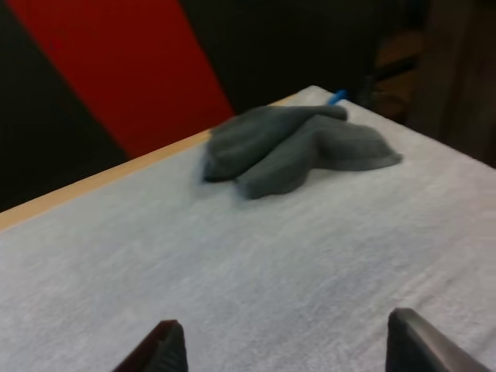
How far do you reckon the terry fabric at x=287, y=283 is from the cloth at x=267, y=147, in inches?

9.2 inches.

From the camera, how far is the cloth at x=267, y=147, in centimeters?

66.3 centimeters.

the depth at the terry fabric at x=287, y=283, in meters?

0.494 meters.

